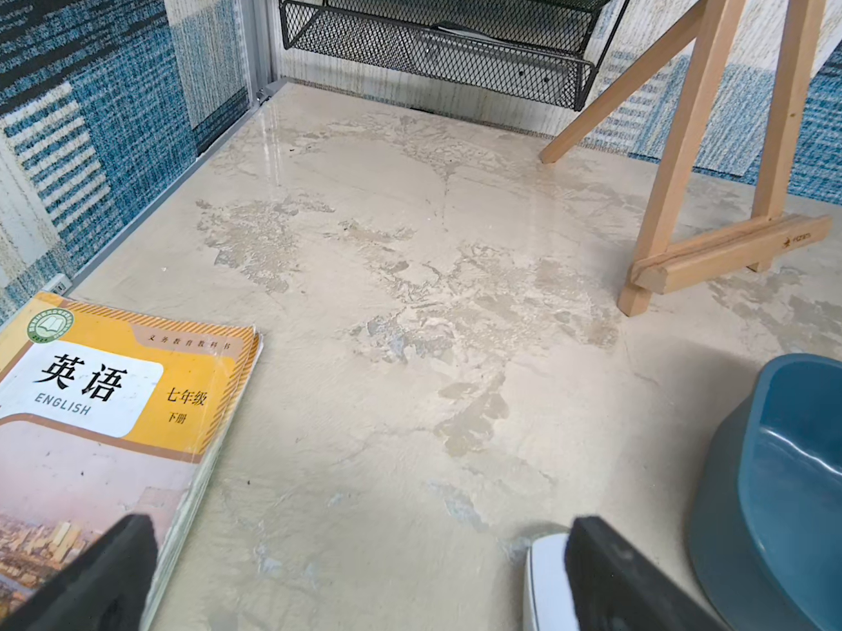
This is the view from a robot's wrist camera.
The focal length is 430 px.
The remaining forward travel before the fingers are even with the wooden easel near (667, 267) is 219 mm.
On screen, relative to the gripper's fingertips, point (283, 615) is lower.
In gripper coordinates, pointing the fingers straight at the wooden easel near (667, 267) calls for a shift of 215 mm right and 37 mm down.
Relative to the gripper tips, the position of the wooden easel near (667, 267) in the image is higher.
